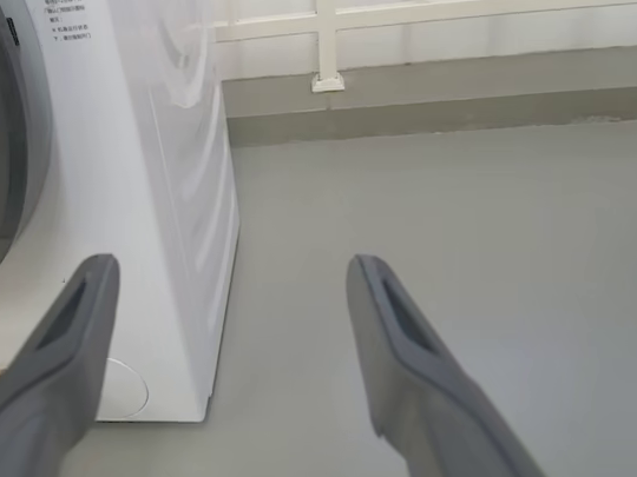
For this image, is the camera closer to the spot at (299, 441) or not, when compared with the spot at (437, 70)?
Yes.
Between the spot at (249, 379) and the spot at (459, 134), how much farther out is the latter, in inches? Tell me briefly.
Just about 18.7 in.
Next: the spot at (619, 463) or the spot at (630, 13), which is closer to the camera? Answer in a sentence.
The closer one is the spot at (619, 463).
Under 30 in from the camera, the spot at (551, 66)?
No.
